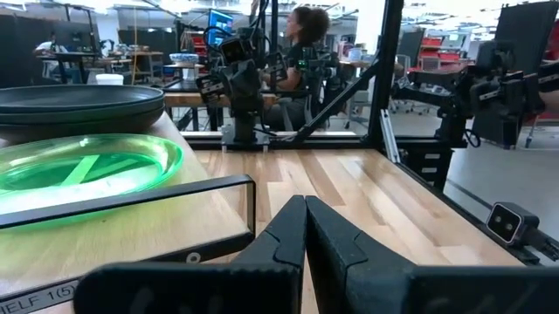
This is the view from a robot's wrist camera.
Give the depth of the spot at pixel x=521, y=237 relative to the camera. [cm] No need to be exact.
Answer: 39 cm.
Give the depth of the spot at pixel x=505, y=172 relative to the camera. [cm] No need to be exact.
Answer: 362 cm.
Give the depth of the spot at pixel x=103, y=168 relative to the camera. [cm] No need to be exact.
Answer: 25 cm.
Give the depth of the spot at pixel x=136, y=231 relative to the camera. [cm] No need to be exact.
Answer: 17 cm.
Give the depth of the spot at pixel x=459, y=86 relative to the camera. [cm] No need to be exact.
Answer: 82 cm.
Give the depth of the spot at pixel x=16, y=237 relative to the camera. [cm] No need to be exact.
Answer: 16 cm.
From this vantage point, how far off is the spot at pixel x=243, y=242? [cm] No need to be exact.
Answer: 18 cm.
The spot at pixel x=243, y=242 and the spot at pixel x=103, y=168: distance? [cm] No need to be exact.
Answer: 16 cm.
